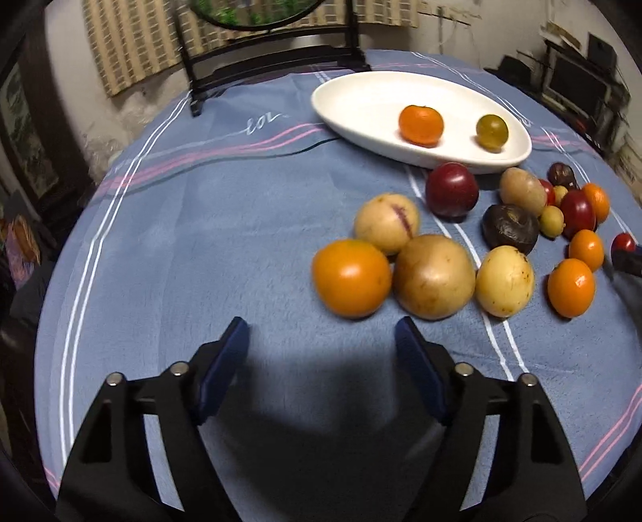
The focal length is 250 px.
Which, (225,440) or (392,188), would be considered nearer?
(225,440)

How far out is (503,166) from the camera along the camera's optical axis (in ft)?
0.484

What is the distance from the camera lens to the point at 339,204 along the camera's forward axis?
0.172 metres

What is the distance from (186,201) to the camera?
7.50 inches

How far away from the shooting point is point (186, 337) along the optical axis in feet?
0.406

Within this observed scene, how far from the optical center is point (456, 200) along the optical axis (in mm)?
140

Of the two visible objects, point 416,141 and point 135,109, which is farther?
point 135,109

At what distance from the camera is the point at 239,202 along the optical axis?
0.596ft

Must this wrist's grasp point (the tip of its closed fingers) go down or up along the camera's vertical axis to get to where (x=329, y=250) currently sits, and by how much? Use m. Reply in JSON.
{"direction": "up", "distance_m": 0.037}

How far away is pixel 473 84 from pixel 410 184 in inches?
16.05

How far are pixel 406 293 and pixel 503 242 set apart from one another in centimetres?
8.0

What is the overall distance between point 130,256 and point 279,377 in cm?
16.2

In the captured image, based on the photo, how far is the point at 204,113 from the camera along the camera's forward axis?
0.339 m

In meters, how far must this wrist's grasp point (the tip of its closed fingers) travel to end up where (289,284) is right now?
0.026

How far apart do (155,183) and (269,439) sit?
25.5 centimetres

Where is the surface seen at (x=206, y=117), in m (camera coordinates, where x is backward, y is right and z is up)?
(-0.323, -0.186, 0.221)

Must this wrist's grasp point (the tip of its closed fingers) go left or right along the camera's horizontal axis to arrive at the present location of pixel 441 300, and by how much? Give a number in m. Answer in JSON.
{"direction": "right", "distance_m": 0.056}

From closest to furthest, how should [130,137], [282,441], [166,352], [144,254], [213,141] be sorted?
[282,441] < [166,352] < [144,254] < [213,141] < [130,137]

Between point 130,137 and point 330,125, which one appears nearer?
point 330,125

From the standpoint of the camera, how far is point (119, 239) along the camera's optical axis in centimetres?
17.5

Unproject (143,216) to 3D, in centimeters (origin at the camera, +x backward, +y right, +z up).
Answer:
(-18.8, -16.8, 3.6)

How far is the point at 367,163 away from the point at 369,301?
0.135 meters

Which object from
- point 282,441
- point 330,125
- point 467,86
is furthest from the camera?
point 467,86

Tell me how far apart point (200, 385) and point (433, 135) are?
0.242 meters

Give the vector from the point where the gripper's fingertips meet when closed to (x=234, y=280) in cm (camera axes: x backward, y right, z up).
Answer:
(-1.2, -5.2, 1.9)

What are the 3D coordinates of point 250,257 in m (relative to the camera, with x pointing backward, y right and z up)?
(-0.152, -0.045, -0.002)

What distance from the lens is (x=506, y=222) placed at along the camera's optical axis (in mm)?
125
